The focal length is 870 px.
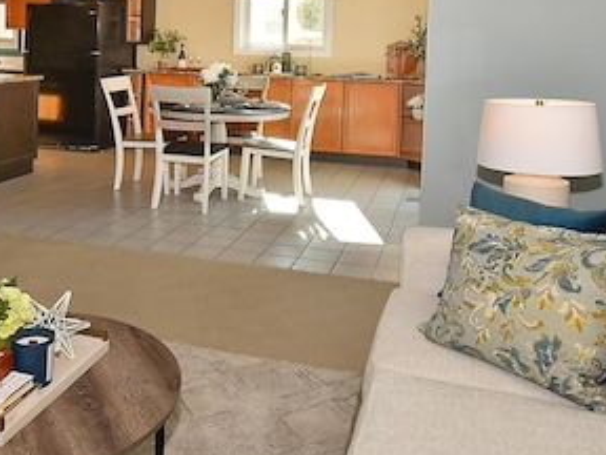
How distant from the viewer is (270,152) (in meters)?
6.94

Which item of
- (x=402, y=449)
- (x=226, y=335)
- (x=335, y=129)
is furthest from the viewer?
(x=335, y=129)

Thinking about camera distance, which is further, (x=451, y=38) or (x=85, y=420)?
(x=451, y=38)

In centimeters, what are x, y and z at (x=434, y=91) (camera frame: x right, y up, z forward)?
(68, 72, 464)

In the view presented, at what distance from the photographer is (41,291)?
426 cm

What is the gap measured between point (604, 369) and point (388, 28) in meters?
7.85

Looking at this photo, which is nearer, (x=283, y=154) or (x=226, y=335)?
(x=226, y=335)

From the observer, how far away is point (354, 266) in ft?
16.7

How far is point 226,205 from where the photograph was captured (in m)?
6.75

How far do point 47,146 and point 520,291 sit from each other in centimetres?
837

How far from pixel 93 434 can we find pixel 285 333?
2.03m

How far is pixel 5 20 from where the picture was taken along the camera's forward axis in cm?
1073

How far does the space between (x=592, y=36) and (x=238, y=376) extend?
2.51 m

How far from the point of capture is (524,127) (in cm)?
325

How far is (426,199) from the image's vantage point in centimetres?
475

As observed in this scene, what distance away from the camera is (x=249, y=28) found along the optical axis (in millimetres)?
10128

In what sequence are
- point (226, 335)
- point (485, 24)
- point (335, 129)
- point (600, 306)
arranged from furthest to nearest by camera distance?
point (335, 129) > point (485, 24) > point (226, 335) > point (600, 306)

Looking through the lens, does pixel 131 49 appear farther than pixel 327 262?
Yes

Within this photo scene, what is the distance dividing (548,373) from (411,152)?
701cm

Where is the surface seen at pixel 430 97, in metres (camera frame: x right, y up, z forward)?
(0.66, 0.69, 4.66)

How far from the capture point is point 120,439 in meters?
1.83

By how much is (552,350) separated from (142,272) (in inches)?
116

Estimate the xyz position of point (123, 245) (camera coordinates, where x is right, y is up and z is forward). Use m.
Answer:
(-1.11, -0.11, 5.30)
